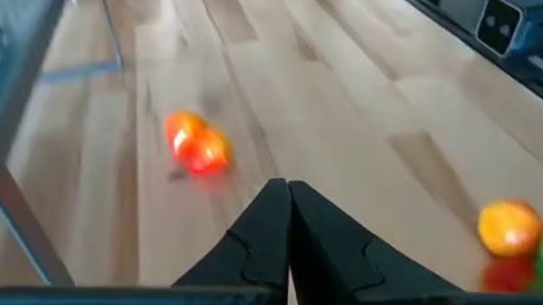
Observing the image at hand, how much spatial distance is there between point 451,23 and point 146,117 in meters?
0.344

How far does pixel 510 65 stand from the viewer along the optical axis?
0.387 meters

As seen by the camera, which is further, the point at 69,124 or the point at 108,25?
the point at 108,25

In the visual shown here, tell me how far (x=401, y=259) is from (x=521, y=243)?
0.199 meters

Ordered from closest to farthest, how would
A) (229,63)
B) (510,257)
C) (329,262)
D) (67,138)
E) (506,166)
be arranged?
(329,262)
(510,257)
(506,166)
(67,138)
(229,63)

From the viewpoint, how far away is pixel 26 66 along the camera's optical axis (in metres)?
0.165

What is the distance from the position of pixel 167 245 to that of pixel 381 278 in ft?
0.726

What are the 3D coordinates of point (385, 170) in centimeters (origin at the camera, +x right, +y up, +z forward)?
(8.0, -1.2, 30.5)

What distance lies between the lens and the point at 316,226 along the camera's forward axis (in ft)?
0.262

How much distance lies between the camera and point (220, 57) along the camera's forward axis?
44.7 cm

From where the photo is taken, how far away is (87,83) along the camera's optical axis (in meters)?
0.423

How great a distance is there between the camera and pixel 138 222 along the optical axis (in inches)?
10.98

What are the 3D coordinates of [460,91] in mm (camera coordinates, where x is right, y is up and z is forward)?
(162, 53, 373)

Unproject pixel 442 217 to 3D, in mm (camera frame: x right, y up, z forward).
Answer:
(105, -40, 271)

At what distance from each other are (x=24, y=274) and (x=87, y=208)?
5.7 centimetres

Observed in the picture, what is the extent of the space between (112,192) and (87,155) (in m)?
0.054

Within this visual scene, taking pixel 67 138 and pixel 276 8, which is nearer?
pixel 67 138

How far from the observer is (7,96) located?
0.474ft

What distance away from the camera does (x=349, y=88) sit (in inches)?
15.18

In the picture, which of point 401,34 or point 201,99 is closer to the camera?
point 201,99

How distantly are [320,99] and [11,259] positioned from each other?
0.263m

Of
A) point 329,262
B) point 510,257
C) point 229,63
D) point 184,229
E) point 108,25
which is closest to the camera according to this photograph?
point 329,262

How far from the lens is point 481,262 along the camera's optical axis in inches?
9.65
